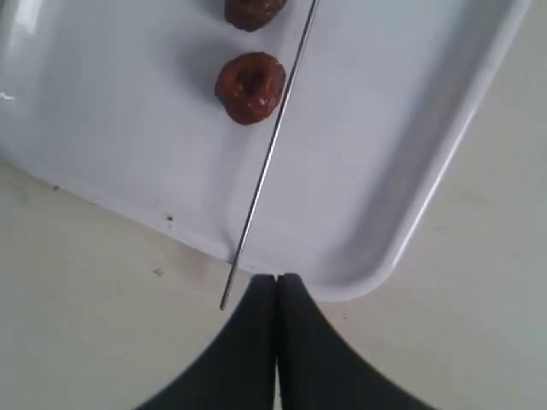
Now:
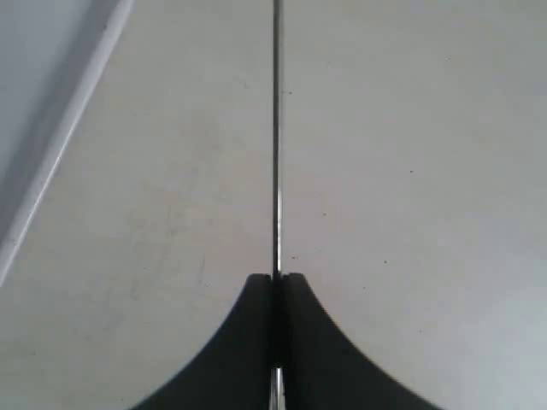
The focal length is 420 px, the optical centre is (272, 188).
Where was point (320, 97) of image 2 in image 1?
out of view
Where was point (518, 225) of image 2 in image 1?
out of view
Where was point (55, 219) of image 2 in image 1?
[521, 46]
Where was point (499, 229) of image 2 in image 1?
out of view
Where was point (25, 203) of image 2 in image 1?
[503, 21]
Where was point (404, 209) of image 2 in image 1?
out of view
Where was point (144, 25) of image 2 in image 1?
out of view
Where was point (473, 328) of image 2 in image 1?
out of view
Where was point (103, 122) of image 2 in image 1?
out of view
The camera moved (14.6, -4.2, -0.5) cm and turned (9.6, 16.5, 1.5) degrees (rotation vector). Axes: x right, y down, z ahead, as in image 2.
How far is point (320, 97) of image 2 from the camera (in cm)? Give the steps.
Same point in image 1: out of view, so can't triangulate
Estimated depth: about 22.1 cm
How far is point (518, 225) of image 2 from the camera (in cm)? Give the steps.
Same point in image 1: out of view, so can't triangulate
Estimated depth: about 23.9 cm
